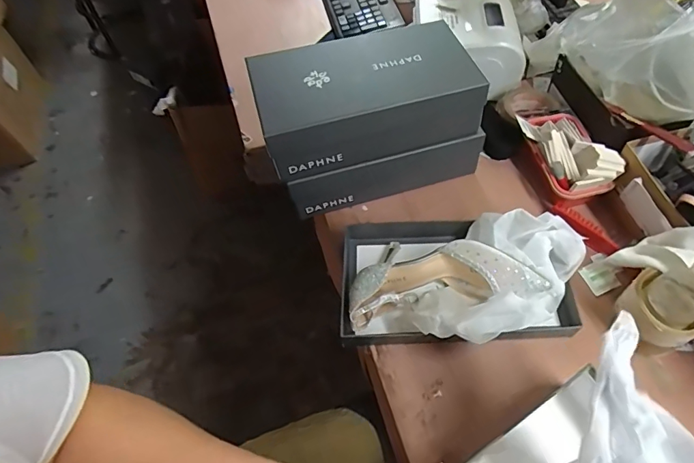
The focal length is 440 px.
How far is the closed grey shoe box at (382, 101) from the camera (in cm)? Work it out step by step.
Edge pixels: (259, 123), (479, 69)
Real size across the view ≈ 32.4 cm
Size in pixels = √((479 - 259)² + (123 - 69)²) = 227 px
Depth = focal length · real size / size in pixels = 440 · 32.4 / 227 = 62.8 cm
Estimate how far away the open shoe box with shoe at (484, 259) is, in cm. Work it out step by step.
Edge pixels: (344, 257), (583, 257)
Real size across the view ≈ 30.9 cm
Size in pixels = 583 - 344 = 239 px
Depth = focal length · real size / size in pixels = 440 · 30.9 / 239 = 56.9 cm
